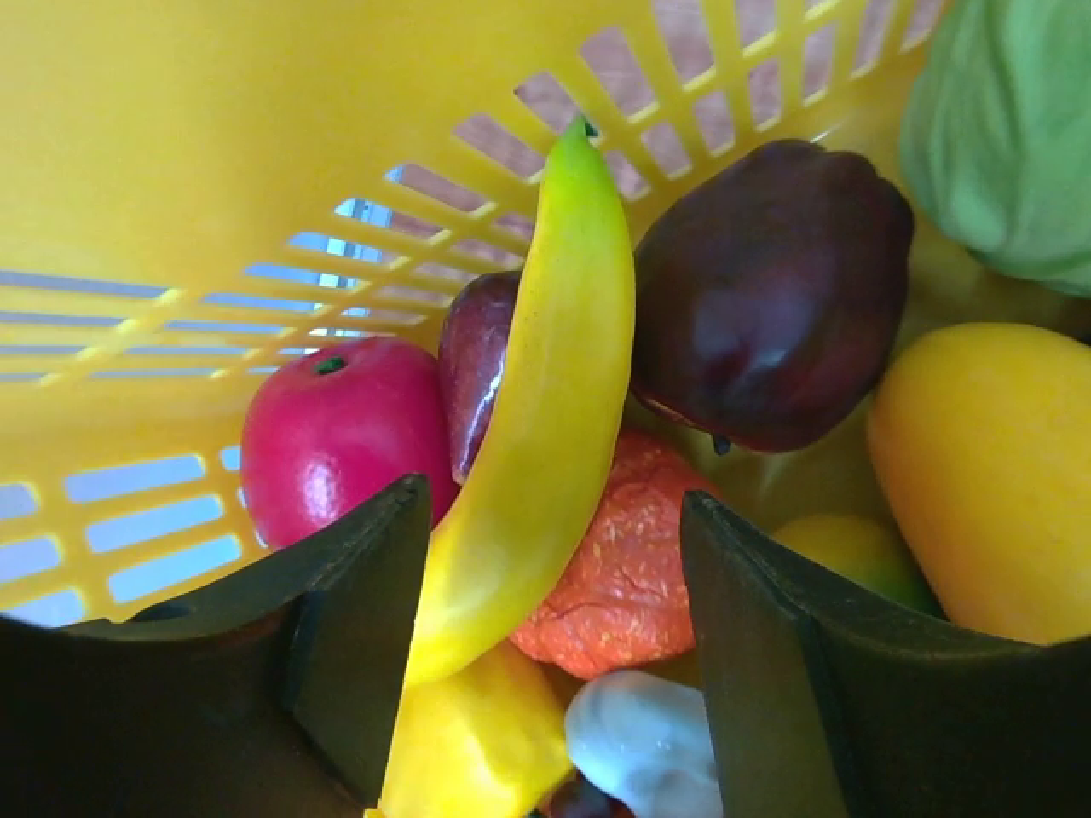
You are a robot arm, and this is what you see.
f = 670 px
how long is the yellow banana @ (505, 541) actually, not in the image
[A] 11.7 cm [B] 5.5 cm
[A]
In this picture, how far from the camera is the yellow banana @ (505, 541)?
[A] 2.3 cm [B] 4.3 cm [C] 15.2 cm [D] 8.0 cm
[C]
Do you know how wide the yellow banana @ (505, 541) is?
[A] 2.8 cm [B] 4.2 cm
[A]
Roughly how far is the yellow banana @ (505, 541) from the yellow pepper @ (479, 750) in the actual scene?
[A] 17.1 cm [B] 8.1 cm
[B]
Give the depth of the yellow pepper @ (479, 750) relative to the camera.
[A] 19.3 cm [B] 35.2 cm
[A]
